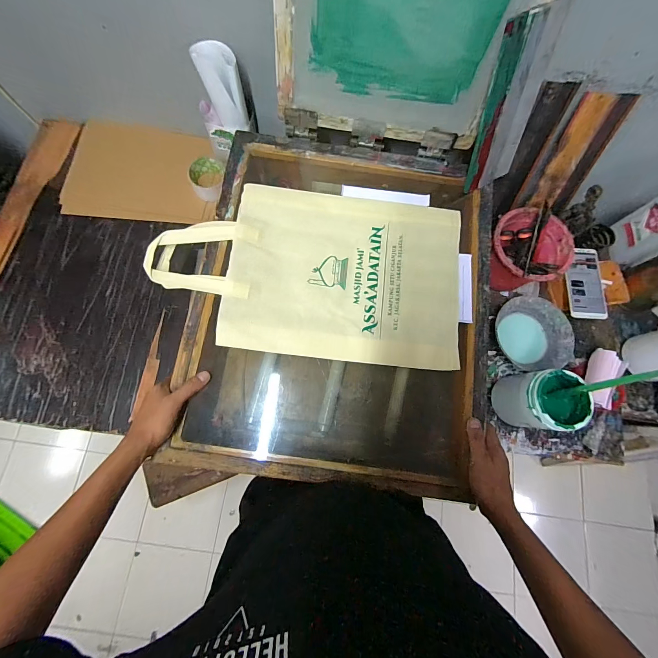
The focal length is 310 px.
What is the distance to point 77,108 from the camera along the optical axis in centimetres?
80.9

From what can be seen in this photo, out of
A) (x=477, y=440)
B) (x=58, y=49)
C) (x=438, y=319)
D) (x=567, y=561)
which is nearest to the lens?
(x=477, y=440)

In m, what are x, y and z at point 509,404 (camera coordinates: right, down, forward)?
(0.375, 0.156, 0.647)

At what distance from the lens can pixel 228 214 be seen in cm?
56.3

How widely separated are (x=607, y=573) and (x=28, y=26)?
2499mm

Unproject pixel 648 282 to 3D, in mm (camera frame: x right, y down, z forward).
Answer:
(701, -102, 684)

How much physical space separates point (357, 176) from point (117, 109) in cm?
71.4

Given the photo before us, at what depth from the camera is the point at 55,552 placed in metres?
0.33

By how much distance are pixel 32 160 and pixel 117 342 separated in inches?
20.76

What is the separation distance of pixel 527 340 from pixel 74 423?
0.93 metres

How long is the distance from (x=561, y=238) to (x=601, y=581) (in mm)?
1461

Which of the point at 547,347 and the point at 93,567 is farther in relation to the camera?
the point at 93,567

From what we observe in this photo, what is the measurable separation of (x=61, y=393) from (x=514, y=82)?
94.6 centimetres

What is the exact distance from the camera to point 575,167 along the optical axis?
0.62 metres

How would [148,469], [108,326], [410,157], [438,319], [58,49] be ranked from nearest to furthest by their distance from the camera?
[438,319] → [410,157] → [108,326] → [58,49] → [148,469]

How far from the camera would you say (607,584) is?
1246 millimetres

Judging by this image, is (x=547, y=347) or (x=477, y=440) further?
(x=547, y=347)

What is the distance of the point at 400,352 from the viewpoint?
51.2 cm

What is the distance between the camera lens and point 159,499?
3.887 ft

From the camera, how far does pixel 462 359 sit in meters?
0.52

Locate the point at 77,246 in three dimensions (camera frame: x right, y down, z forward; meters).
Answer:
(-0.573, -0.188, 0.711)

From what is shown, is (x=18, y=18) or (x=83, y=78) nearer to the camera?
(x=18, y=18)

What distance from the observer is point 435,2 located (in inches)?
15.93
